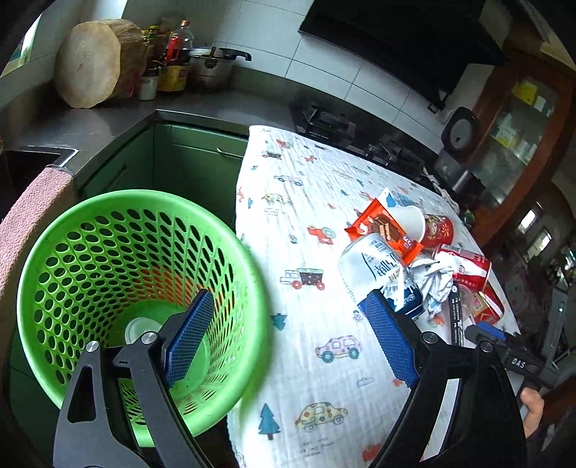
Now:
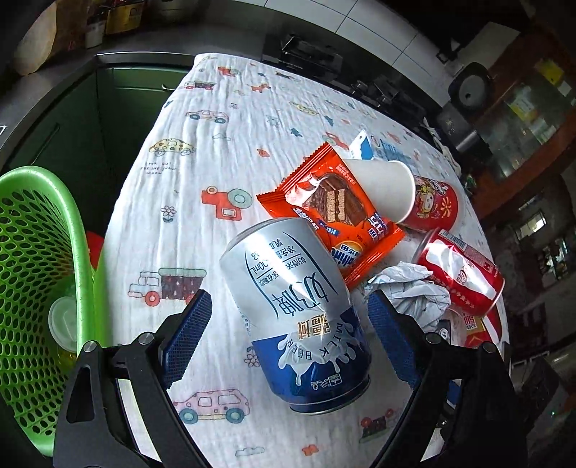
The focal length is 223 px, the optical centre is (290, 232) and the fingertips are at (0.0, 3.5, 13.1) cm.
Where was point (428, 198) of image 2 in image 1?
[433, 226]
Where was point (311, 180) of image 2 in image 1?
[369, 219]
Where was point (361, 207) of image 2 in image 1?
[398, 232]
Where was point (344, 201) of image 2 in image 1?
[389, 230]
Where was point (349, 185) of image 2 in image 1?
[390, 221]
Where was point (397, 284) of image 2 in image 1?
[422, 267]
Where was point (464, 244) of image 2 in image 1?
[459, 249]
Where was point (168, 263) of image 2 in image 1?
[301, 266]
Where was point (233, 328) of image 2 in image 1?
[344, 300]
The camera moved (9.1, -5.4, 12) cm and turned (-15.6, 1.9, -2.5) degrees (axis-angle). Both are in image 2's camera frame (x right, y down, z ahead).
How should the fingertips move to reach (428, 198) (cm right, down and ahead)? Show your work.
Match in image 1: (433, 226)
Lens distortion: too large to triangulate
Depth ≈ 21.6 cm
Right of the camera ≈ 15.7 cm
Down from the camera ≈ -3.8 cm
From the fingertips = (right, down, depth) - fingertips = (15.7, -3.8, 21.6) - (0.0, 3.5, 13.1) = (15.7, -7.3, 8.5) cm
Between the fingers? no
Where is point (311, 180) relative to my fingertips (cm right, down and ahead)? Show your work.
Match in image 1: (369, 219)
Lens distortion: too large to triangulate
Depth ≈ 17.9 cm
Right of the camera = (x - centre x) * depth / focal length = (311 - 290) * 17.9 / 223 = 1.7 cm
Down from the camera = (y - centre y) * depth / focal length = (180 - 232) * 17.9 / 223 = -4.2 cm
From the fingertips = (right, down, depth) - fingertips = (1.7, -4.2, 17.9) - (0.0, 3.5, 13.1) = (1.7, -7.7, 4.8) cm
Between the fingers? no
